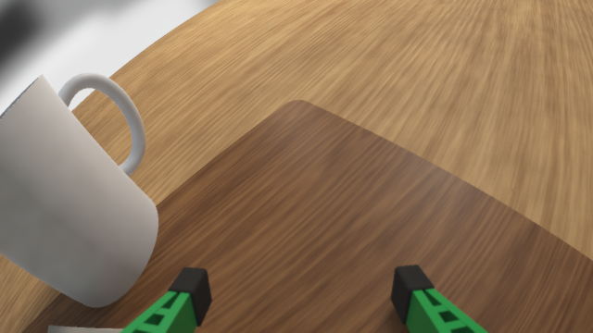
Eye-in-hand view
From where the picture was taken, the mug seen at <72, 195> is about 4 inches away.
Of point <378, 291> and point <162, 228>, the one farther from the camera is point <162, 228>.
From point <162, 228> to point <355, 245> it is 5 inches.
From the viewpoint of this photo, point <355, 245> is 5 inches away.
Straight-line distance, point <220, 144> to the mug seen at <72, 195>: 4 inches.
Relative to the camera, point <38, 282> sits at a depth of 7 inches.
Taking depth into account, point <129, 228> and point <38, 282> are 6 inches apart.
